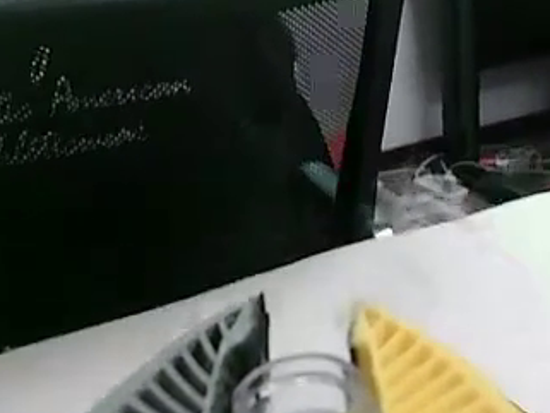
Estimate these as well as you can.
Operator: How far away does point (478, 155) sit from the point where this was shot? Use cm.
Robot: Estimated at 250.8 cm.
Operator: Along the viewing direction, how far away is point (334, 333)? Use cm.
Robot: About 42.6 cm from the camera.
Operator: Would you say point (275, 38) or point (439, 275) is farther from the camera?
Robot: Point (275, 38), by depth.
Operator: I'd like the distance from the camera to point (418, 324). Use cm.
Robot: It's about 42.1 cm away.
